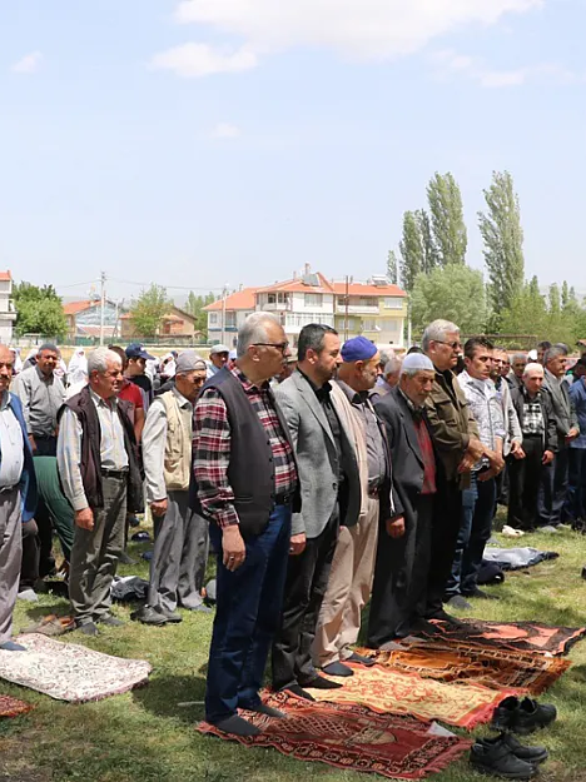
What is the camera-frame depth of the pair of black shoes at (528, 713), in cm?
546.5
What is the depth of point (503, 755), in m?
4.855
